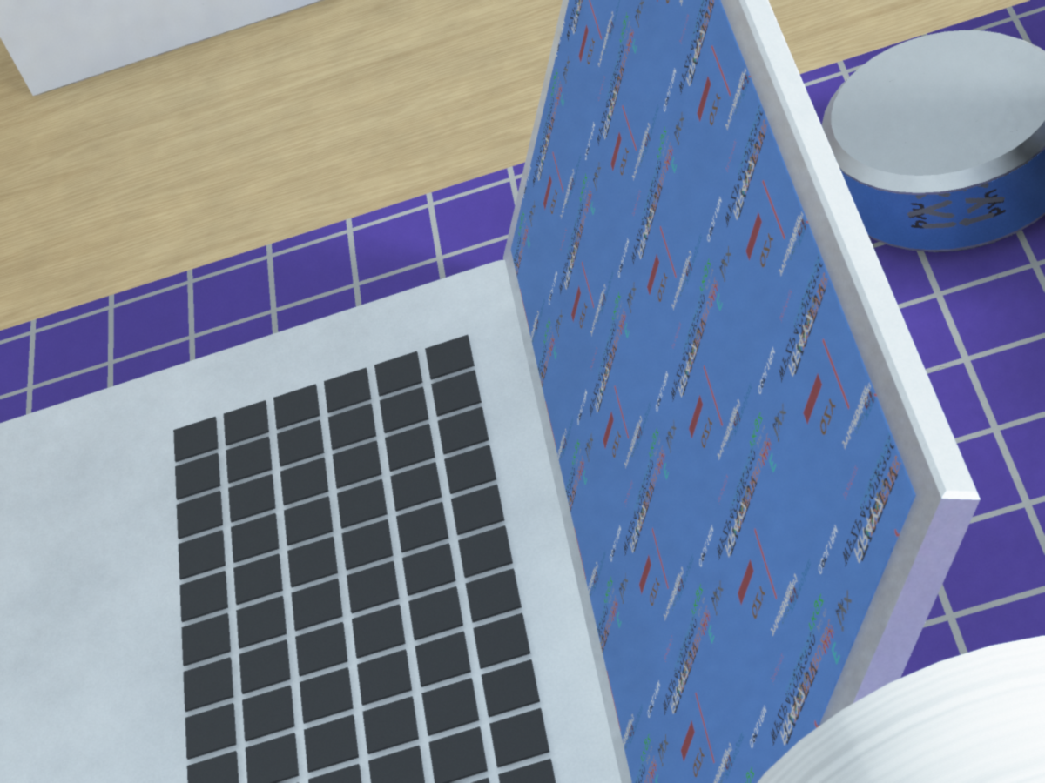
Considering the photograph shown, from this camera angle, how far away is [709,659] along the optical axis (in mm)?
549

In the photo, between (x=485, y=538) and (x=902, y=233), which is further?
(x=902, y=233)

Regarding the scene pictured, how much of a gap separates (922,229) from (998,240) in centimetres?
2.7

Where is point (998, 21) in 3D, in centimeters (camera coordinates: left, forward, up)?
(-18.0, 83.0, 14.0)

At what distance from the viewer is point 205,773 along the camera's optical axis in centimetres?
66.7

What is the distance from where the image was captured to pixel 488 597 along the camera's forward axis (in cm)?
68.4

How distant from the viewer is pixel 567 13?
0.721 metres

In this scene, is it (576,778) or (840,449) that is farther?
(576,778)

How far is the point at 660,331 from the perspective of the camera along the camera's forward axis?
1.977 ft

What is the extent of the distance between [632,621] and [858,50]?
63.63 inches

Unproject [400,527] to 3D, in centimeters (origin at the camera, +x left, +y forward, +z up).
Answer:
(4.0, 71.6, -4.4)

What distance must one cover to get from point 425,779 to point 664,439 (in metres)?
0.130

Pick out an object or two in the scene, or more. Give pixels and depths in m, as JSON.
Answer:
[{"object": "can", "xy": [944, 140], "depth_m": 0.738}]

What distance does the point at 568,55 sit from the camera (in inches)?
28.25

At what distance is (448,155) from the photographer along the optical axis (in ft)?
7.305

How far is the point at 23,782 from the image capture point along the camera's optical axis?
2.254ft

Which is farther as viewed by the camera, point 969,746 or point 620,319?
point 620,319

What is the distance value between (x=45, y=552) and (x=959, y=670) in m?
0.486
